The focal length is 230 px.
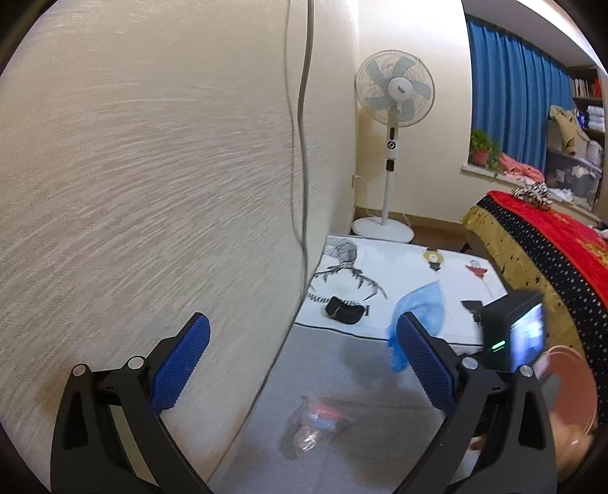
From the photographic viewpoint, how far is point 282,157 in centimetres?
25.3

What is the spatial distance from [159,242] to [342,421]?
275 mm

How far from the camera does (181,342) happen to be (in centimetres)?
8.1

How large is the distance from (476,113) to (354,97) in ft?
4.854

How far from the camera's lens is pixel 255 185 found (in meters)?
0.202

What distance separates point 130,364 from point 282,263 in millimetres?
245

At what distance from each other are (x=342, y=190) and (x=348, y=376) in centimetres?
69.7

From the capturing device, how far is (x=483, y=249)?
867 millimetres

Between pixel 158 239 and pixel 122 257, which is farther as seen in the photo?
pixel 158 239

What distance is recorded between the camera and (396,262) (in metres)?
0.534

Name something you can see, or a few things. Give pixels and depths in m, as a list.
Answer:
- grey mat (365, 388): 0.269 m
- small black pouch (344, 310): 0.372 m
- white printed sheet (410, 281): 0.473 m

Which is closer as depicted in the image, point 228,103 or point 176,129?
point 176,129

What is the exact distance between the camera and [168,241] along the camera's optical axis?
11.3cm

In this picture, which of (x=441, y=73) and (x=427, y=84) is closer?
(x=427, y=84)

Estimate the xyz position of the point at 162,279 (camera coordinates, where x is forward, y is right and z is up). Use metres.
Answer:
(0.111, -0.078, -0.017)

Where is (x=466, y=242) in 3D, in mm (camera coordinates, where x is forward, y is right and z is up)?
(1101, 915, 36)

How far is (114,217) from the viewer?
7.6cm

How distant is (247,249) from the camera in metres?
0.207
